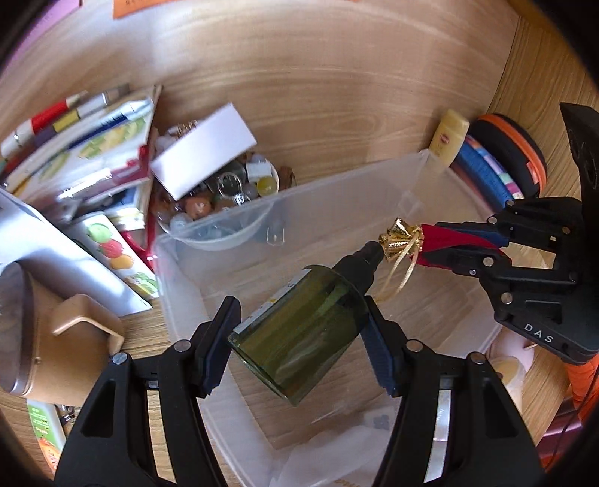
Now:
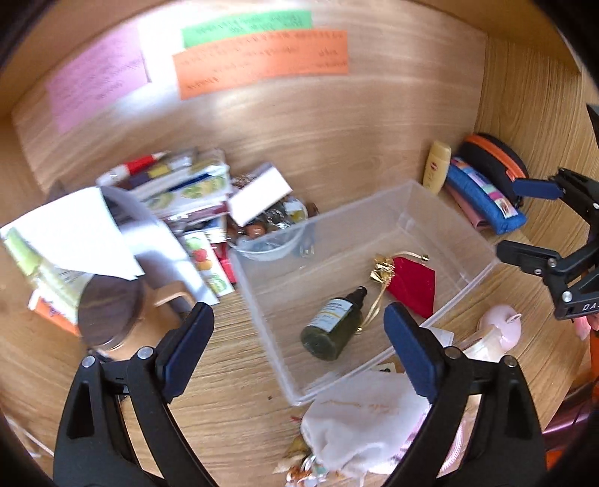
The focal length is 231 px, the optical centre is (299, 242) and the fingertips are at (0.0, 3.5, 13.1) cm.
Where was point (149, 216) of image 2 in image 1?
[15, 203]
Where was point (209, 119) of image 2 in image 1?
[150, 43]
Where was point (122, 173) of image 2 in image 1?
[26, 131]
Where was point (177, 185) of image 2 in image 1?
[80, 138]
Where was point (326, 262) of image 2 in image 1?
[303, 253]
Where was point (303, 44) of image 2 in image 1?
out of view
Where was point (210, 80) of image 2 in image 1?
out of view
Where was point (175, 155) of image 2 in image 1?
[93, 95]
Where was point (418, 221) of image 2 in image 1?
[425, 205]
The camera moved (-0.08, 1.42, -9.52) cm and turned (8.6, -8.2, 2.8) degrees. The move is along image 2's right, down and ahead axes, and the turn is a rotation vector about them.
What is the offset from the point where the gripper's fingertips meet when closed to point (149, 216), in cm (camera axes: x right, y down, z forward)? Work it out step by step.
In image 1: (15, 203)
Lens distortion: too large to triangulate
Depth ~ 14.7 cm
Right of the camera ~ -11.3 cm
Down from the camera ~ -2.0 cm
From the fingertips = (right, down, depth) - fingertips = (-11.3, -2.0, 14.7) - (0.0, 3.5, 13.1) = (-11.3, -5.5, 1.6) cm
Between the fingers? no
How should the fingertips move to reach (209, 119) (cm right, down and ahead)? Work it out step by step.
In image 1: (150, 43)
Lens distortion: too large to triangulate
Depth ~ 22.8 cm
Right of the camera ~ -10.5 cm
Down from the camera ~ -14.5 cm
From the fingertips = (right, down, depth) - fingertips = (-10.5, -14.5, 22.8) - (0.0, 3.5, 13.1) = (-10.5, -18.0, 9.7) cm
Between the fingers? no
